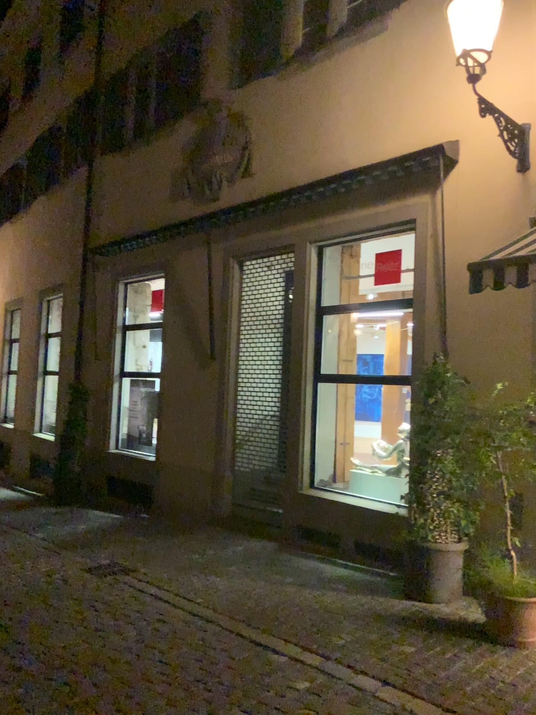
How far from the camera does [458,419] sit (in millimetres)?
4418

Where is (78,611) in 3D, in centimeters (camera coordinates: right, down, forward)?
(-147, 204, 462)

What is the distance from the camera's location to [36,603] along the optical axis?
472 centimetres

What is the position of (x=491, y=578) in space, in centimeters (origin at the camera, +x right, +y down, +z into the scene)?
(164, 166, 432)

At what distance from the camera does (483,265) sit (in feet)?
14.0

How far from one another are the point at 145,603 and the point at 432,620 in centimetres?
229

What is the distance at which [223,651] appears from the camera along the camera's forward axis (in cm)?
412

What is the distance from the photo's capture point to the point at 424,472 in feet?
16.1

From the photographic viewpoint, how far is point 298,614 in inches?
186

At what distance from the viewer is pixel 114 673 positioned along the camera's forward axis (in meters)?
3.74

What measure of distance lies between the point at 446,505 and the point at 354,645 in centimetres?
125

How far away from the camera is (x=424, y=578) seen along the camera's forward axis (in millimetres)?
4746

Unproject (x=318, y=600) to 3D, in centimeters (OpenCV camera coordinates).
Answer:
(43, 210, 497)

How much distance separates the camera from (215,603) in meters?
4.93
